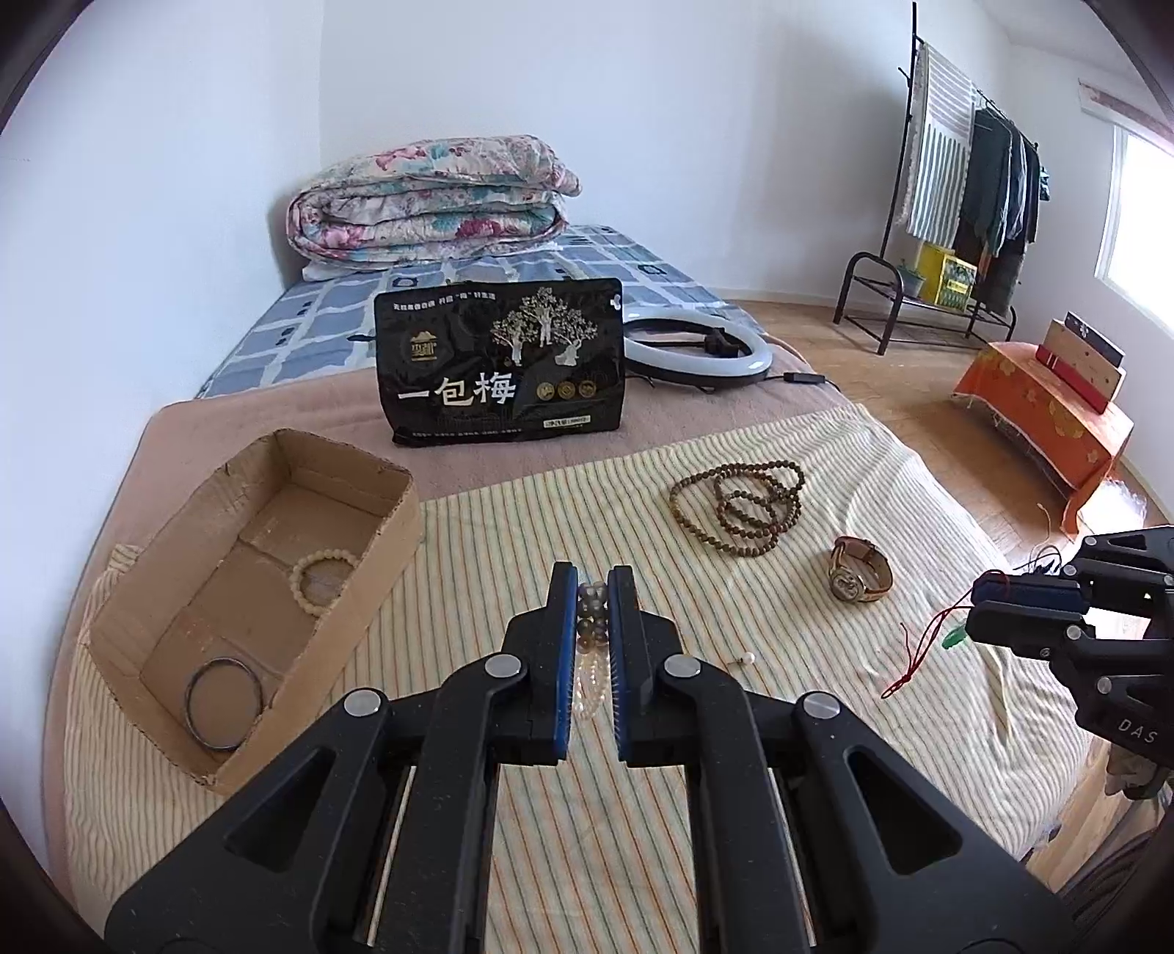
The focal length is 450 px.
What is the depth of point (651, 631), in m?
0.09
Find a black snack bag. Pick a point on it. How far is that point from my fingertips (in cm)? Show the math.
Where the fingertips would meet: at (587, 580), depth ≈ 13.1 cm
Black snack bag: at (500, 360), depth ≈ 41.4 cm
Forward = object depth - fingertip depth = 41.4 - 13.1 = 28.3 cm
Right of the fingertips ≈ -8.3 cm
Down from the fingertips ≈ -13.1 cm
Total distance = √(forward² + right² + down²) = √(28.3² + (-8.3)² + (-13.1)²) = 32.3 cm
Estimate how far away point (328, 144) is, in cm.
104.6
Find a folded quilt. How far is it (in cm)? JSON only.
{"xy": [434, 199], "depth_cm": 92.6}
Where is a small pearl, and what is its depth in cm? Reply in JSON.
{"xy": [749, 659], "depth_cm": 26.5}
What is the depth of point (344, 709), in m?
0.06
